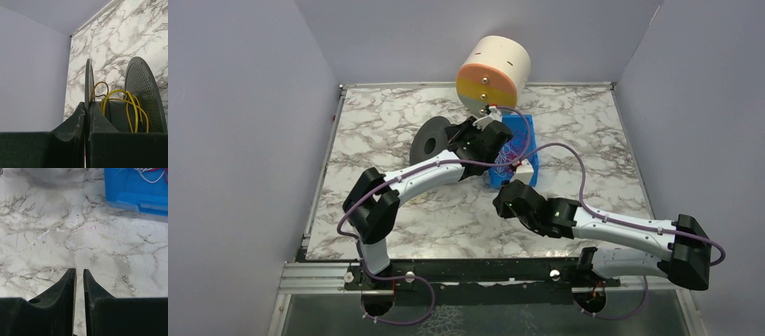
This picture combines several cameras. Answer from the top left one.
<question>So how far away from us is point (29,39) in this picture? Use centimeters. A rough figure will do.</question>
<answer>65 cm</answer>
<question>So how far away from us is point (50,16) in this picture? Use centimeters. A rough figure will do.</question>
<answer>65 cm</answer>
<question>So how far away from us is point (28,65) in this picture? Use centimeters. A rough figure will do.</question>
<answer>63 cm</answer>
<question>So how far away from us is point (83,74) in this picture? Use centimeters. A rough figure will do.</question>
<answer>57 cm</answer>
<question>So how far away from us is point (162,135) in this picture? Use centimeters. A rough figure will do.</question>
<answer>3 cm</answer>
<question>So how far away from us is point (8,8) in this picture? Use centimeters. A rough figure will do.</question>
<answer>62 cm</answer>
